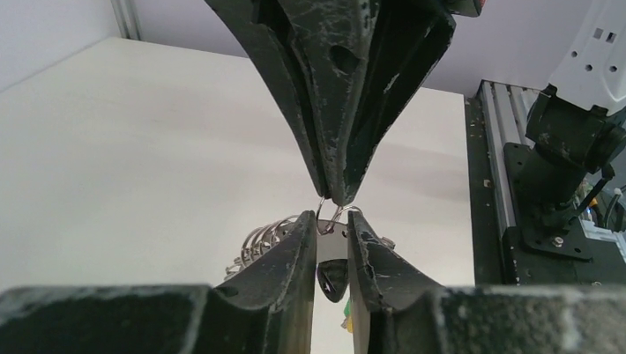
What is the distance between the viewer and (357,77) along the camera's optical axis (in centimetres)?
9.7

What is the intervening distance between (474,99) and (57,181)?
0.673 m

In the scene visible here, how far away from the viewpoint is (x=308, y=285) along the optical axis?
0.102 m

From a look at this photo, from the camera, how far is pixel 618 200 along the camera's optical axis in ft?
1.460

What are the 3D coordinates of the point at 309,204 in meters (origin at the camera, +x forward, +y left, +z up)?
(0.436, 0.004, -0.032)

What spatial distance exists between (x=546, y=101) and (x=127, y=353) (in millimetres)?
422

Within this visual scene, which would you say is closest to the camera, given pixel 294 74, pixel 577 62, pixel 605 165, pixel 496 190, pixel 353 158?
pixel 294 74

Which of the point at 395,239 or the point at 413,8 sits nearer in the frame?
the point at 413,8

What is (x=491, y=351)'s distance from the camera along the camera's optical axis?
29 millimetres

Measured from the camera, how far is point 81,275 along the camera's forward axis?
359 millimetres

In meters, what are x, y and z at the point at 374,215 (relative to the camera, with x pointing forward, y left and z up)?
(0.425, -0.069, -0.043)

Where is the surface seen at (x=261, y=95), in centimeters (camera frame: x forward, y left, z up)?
(62.2, 8.2, 13.2)

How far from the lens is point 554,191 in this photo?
1.335ft

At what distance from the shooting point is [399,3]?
113 mm

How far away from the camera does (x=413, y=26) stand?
117 millimetres

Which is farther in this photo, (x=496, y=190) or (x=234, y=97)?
(x=234, y=97)

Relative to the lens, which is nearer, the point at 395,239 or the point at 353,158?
the point at 353,158

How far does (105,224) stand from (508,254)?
1.376 feet

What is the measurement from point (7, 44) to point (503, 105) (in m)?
0.787

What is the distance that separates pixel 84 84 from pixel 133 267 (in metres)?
0.404

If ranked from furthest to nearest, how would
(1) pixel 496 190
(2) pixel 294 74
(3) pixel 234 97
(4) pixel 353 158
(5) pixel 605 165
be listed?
1. (3) pixel 234 97
2. (1) pixel 496 190
3. (5) pixel 605 165
4. (4) pixel 353 158
5. (2) pixel 294 74

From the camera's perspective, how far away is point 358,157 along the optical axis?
0.473 ft

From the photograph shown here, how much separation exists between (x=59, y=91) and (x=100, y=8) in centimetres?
23.1
